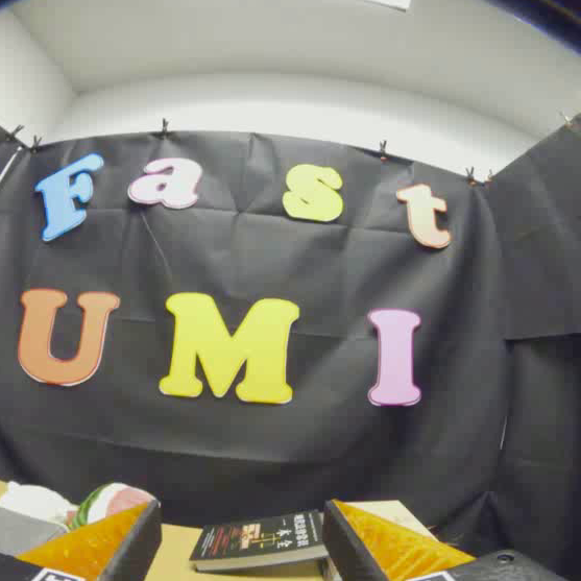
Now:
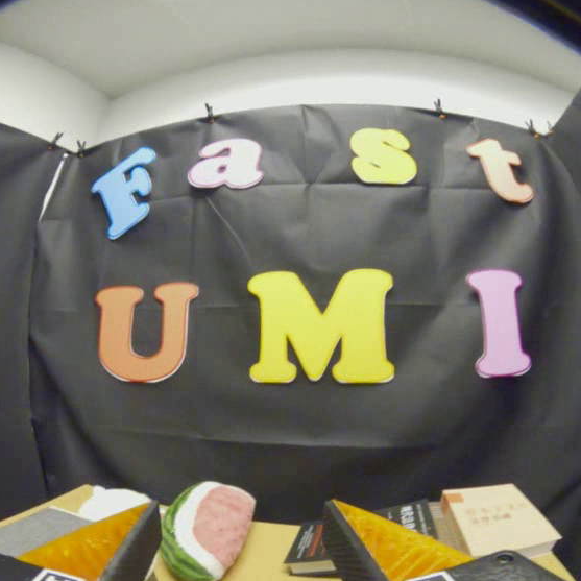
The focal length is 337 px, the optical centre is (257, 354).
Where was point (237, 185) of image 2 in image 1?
[172, 204]
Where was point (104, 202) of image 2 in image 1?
[45, 203]
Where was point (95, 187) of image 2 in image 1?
[39, 186]
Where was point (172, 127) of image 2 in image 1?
[126, 137]
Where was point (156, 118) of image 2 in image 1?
[115, 124]
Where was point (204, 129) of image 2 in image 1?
[155, 144]
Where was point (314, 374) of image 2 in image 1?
[219, 391]
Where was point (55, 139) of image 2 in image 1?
[15, 131]
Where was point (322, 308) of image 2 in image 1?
[232, 331]
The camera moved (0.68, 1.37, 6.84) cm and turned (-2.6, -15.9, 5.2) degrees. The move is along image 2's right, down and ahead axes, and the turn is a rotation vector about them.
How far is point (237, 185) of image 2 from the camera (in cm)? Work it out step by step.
In image 1: (172, 204)
Lens distortion: too large to triangulate
Estimated depth: about 89.4 cm
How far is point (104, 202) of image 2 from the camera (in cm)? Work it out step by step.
In image 1: (45, 203)
Lens distortion: too large to triangulate
Estimated depth: about 103.3 cm
